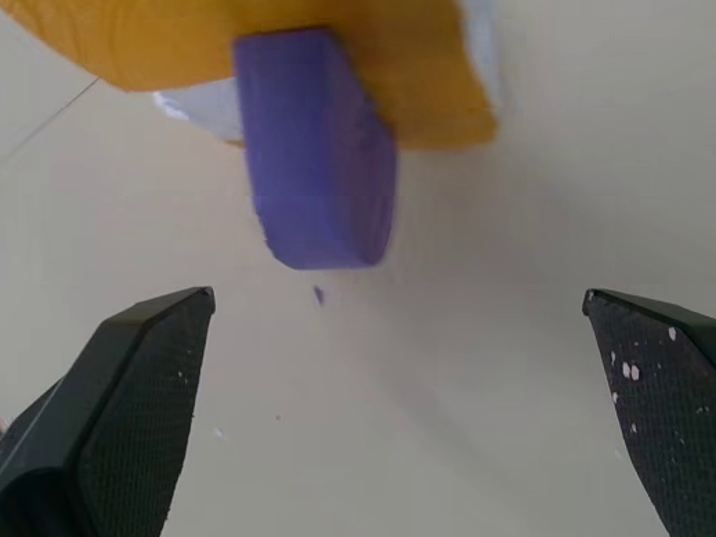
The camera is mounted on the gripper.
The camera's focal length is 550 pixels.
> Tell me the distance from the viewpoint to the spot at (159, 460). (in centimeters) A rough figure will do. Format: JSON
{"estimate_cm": 8}
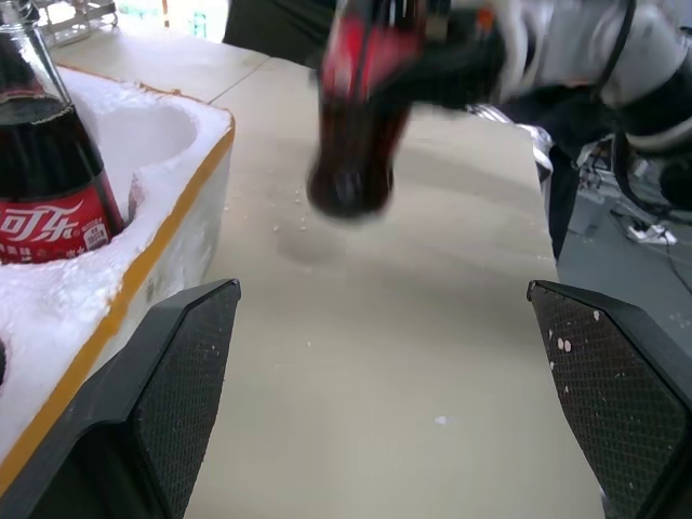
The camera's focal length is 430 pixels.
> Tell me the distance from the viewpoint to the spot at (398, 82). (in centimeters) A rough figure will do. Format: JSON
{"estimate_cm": 21}
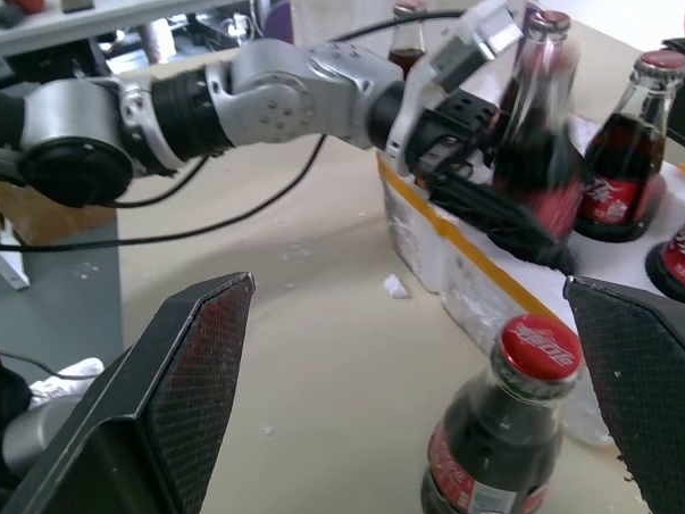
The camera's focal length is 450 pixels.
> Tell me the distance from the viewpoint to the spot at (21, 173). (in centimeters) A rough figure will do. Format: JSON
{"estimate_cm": 27}
